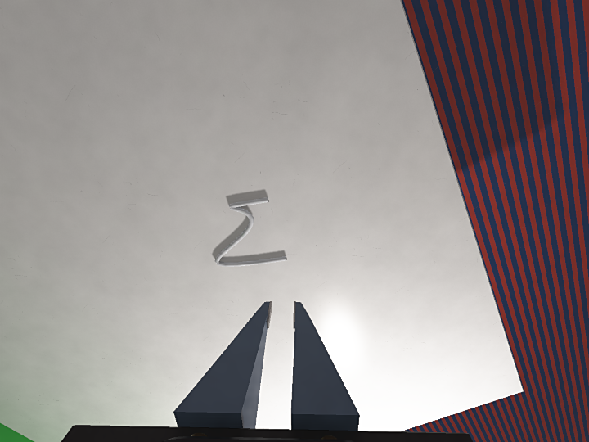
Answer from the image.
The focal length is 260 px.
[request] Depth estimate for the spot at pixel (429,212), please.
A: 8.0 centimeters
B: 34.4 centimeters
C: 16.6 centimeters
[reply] B: 34.4 centimeters
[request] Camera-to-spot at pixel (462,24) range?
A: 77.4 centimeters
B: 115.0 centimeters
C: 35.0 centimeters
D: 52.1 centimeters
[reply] A: 77.4 centimeters
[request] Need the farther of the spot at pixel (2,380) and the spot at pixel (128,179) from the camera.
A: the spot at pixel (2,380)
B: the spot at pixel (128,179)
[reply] A: the spot at pixel (2,380)
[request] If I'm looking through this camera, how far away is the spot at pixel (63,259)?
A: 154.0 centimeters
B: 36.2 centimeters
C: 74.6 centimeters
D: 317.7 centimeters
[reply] B: 36.2 centimeters
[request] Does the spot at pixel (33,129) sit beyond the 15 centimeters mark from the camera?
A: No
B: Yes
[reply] B: Yes
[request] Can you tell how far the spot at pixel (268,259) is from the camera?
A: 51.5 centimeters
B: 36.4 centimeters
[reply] B: 36.4 centimeters
